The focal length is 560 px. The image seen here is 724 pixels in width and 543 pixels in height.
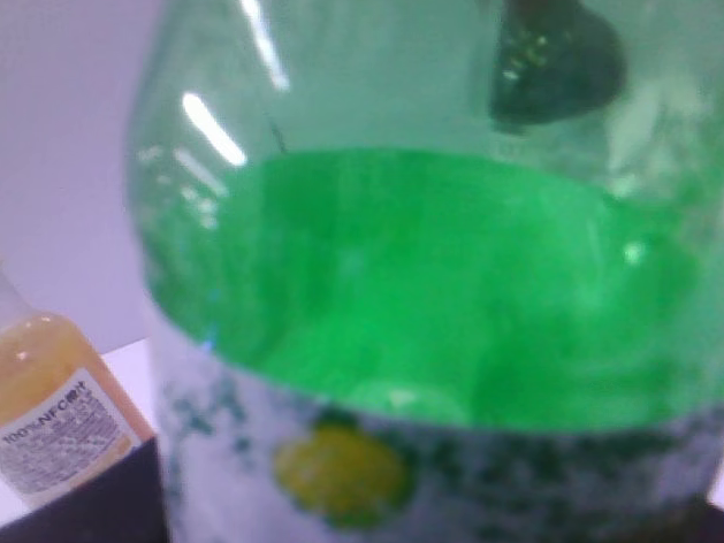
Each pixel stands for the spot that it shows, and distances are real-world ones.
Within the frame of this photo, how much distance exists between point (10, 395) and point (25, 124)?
23.1cm

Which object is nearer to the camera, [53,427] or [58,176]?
[53,427]

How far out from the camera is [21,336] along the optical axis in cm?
21.4

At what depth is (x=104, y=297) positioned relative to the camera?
439 millimetres

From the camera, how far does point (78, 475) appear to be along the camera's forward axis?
0.228 m

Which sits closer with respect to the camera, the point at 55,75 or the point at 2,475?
the point at 2,475

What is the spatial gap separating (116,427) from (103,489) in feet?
0.612

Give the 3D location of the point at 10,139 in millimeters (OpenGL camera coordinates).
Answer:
(-228, 86, -370)

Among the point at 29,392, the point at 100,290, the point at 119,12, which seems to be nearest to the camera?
the point at 29,392

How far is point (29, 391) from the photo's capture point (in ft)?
0.693

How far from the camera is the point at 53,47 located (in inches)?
13.74

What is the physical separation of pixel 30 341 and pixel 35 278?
23.6 centimetres

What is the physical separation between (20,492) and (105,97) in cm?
25.0

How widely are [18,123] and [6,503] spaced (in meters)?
0.229

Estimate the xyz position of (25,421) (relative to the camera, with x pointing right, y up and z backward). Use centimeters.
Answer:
(-12.2, -5.5, -21.0)

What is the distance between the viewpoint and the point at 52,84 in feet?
1.179

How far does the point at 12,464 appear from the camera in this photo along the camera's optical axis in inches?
8.38

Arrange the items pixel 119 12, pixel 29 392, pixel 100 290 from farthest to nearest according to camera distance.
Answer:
pixel 100 290 → pixel 119 12 → pixel 29 392

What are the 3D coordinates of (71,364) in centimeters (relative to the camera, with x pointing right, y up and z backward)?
(-11.4, -3.6, -22.7)

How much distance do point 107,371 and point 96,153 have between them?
0.197 m

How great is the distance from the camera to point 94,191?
398 millimetres

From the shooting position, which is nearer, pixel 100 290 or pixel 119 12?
pixel 119 12

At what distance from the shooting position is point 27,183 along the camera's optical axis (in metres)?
0.386
